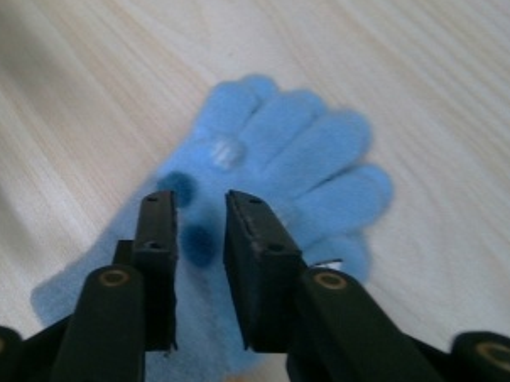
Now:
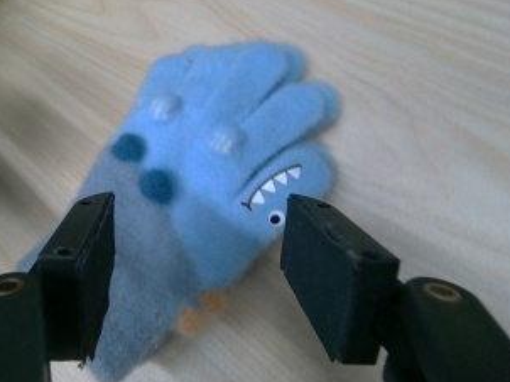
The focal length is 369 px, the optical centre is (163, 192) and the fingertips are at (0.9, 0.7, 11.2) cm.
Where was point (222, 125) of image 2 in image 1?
[279, 196]
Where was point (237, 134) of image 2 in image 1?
[291, 211]
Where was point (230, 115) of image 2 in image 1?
[289, 188]
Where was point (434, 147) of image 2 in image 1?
[457, 258]
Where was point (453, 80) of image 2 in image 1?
[491, 195]
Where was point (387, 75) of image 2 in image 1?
[435, 171]
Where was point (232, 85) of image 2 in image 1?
[301, 156]
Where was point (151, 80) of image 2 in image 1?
[213, 108]
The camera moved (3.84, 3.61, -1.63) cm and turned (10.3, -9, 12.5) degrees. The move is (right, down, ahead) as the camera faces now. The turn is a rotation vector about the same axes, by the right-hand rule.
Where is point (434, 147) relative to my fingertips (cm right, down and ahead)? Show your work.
Same point in image 1: (457, 258)
Lens distortion: small
Without the rotation = (457, 258) rotated by (-10.3, 9, -12.5) degrees = (598, 258)
Disparity in x = 598 - 434 = 164 px
Pixels from centre = 598 - 163 = 435 px
Depth = (focal length · move right - pixels from centre · move ahead) / disparity = (369 · 3.84 - 435 · (-1.63)) / 164 = (1416.96 - (-709.05)) / 164 = 2126.01 / 164 = 13.0 cm
Right of the camera ≈ 9.7 cm
Down from the camera ≈ -1.6 cm
From the fingertips = (right, down, depth) - fingertips = (9.7, -1.6, 13.0) - (0.9, 0.7, 11.2) = (8.8, -2.3, 1.8) cm
Between the fingers? no
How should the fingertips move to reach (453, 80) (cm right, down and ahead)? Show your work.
Same point in image 1: (491, 195)
Lens distortion: small
Without the rotation = (491, 195) rotated by (-10.3, 9, -12.5) degrees = (611, 177)
Disparity in x = 611 - 453 = 158 px
Pixels from centre = 611 - 163 = 448 px
Depth = (focal length · move right - pixels from centre · move ahead) / disparity = (369 · 3.84 - 448 · (-1.63)) / 158 = (1416.96 - (-730.24)) / 158 = 2147.2 / 158 = 13.6 cm
Right of the camera = (x - centre x) · depth / focal length = (453 - 163) · 13.6 / 369 = 10.7 cm
Down from the camera = (y - centre y) · depth / focal length = (80 - 192) · 13.6 / 369 = -4.1 cm
From the fingertips = (right, down, depth) - fingertips = (10.7, -4.1, 13.6) - (0.9, 0.7, 11.2) = (9.8, -4.8, 2.4) cm
Between the fingers? no
